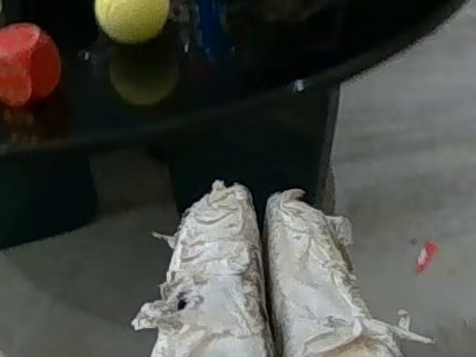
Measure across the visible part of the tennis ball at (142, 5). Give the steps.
Physical size ≈ 6.7 cm
Endpoints: (95, 5), (169, 5)
Size in pixels = 169 − 95 = 74 px
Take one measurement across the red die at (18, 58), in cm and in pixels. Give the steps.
Physical size ≈ 6.8 cm
Endpoints: (8, 25), (32, 102)
Size in pixels = √((32 − 8)² + (102 − 25)²) = 81 px
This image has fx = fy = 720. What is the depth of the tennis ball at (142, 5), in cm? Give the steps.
Depth = focal length × physical size / size in pixels = 720 × 6.7 / 74 = 65.2 cm
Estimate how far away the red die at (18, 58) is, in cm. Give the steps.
Depth = focal length × physical size / size in pixels = 720 × 6.8 / 81 = 60.4 cm
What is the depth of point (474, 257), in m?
1.010
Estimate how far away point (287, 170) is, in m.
0.866
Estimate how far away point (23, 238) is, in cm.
113.9
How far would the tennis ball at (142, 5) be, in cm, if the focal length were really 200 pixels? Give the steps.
Depth = focal length × physical size / size in pixels = 200 × 6.7 / 74 = 18.1 cm
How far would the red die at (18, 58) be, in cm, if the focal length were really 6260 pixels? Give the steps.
Depth = focal length × physical size / size in pixels = 6260 × 6.8 / 81 = 525.5 cm
